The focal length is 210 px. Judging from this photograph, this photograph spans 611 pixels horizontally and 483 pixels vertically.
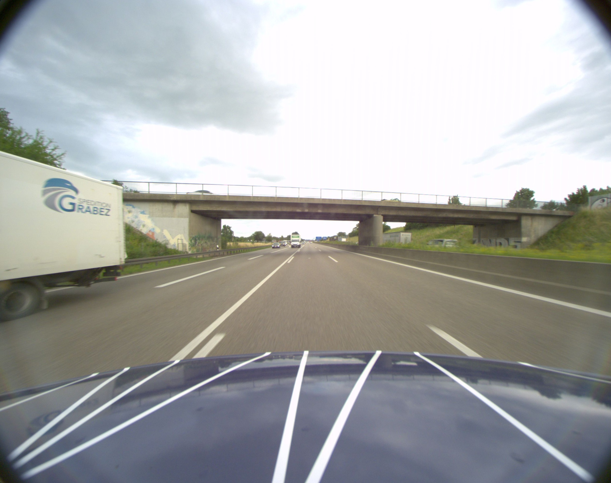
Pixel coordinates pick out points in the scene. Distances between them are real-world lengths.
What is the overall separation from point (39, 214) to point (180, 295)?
3688 mm

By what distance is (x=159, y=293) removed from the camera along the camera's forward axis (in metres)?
7.32

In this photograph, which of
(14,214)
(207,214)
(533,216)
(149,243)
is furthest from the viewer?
(533,216)

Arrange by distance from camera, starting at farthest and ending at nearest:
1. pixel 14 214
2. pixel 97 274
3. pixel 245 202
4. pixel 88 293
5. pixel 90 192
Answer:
pixel 245 202, pixel 88 293, pixel 97 274, pixel 90 192, pixel 14 214

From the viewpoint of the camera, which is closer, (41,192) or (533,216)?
(41,192)

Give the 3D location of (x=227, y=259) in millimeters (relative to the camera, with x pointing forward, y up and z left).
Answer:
(20968, -1496, 7780)

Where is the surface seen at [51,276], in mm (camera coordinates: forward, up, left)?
(5042, -762, 5985)

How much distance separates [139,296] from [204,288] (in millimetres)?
1914

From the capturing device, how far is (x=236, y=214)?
25992 mm

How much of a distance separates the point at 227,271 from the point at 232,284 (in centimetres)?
436

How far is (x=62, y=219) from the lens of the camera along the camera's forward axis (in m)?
5.28

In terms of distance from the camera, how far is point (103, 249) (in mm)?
6357

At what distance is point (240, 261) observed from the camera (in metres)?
18.4

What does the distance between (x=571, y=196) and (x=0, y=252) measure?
257 feet

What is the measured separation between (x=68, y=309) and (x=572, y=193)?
78435mm

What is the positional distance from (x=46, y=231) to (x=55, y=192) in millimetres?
953

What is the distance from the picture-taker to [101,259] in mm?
6273

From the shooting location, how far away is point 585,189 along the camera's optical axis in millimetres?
45222

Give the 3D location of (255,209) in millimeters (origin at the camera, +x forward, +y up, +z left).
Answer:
(23823, 3818, 5655)

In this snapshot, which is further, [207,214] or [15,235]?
[207,214]

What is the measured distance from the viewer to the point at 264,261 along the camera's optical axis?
18229mm

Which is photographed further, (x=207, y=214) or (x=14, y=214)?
(x=207, y=214)

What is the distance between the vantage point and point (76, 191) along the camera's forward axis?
561 cm
